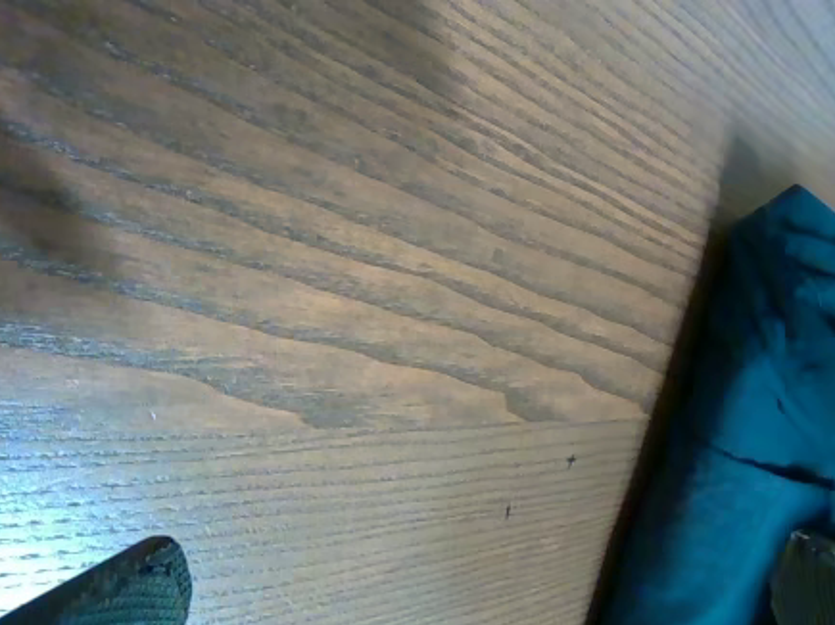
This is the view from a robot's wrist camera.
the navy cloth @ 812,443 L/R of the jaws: Right
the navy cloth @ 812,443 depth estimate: 28.0 centimeters
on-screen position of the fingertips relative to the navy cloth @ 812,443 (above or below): Below
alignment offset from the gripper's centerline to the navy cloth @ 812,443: Right 14.9 centimeters, then down 9.1 centimeters
